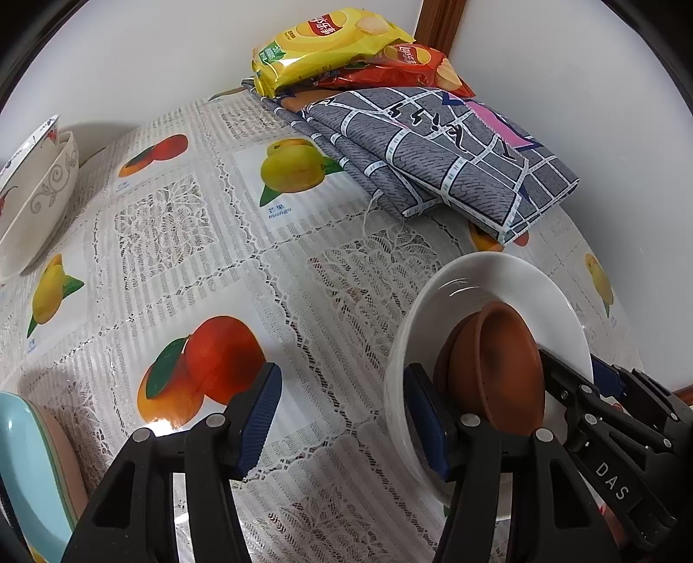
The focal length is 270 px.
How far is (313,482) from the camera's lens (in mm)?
114

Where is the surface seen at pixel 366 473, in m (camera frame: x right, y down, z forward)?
(0.013, 0.091, 0.119)

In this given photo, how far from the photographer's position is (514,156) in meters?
0.207

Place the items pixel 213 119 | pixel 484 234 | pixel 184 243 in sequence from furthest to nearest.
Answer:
pixel 213 119
pixel 484 234
pixel 184 243

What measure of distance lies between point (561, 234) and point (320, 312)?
27.2cm

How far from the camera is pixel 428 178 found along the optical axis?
0.143m

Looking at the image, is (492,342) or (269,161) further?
(269,161)

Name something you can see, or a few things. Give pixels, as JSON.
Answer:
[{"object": "stacked patterned bowls", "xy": [39, 199]}, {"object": "pale blue plate", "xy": [22, 477]}]

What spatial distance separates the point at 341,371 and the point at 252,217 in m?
0.119

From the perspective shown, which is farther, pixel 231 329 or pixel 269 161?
pixel 269 161

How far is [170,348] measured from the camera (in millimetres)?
129

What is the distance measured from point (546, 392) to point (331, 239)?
0.544 feet

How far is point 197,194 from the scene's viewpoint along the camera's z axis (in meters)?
0.174

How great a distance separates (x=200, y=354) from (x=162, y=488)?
8.9cm

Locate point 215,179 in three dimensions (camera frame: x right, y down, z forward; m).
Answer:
(-0.103, -0.100, 0.182)

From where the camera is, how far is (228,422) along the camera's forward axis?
73 mm

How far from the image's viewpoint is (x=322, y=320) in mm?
148

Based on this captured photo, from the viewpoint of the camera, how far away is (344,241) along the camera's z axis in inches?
6.73
